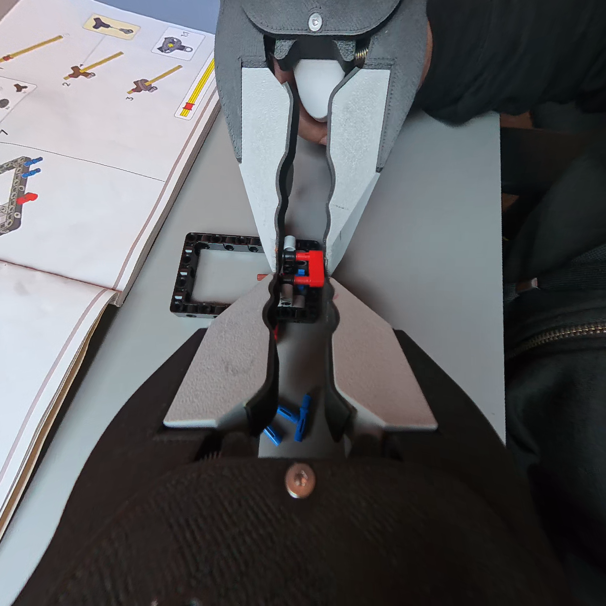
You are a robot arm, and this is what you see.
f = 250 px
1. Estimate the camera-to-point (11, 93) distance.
193 millimeters
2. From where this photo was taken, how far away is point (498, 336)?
173 millimeters
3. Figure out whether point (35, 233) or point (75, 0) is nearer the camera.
point (35, 233)
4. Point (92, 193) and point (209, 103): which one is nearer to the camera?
point (92, 193)
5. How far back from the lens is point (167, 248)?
170 millimeters
